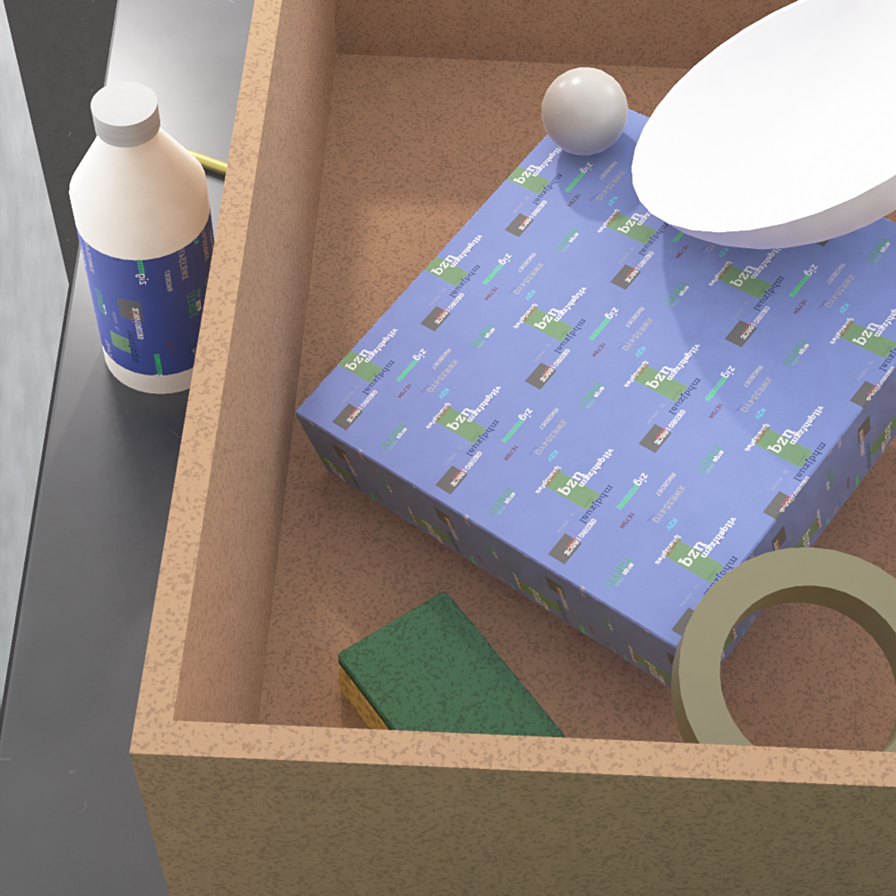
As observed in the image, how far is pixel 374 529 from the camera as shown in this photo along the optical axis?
32.66 inches

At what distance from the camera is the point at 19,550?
1701mm

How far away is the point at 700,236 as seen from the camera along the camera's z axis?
29.09 inches

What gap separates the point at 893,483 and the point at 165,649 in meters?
0.450

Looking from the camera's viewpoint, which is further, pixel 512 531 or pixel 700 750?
pixel 512 531

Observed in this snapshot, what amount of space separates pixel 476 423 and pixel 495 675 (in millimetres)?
116

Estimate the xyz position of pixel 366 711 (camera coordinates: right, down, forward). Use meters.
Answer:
(-0.037, 0.118, 0.754)

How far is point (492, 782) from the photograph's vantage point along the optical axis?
523 millimetres

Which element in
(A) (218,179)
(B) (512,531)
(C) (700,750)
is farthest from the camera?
(A) (218,179)

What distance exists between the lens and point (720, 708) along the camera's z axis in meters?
0.658

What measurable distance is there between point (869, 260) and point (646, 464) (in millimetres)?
144

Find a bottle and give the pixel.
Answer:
(143,240)

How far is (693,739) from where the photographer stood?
2.163 feet

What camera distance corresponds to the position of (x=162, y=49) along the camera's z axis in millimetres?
1047

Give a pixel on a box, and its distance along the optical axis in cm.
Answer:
(617, 398), 76.5 cm

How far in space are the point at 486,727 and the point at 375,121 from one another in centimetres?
42.4

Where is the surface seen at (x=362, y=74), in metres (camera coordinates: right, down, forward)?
(-0.052, -0.229, 1.032)

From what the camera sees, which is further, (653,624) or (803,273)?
(803,273)

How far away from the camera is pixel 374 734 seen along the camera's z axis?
0.522 metres
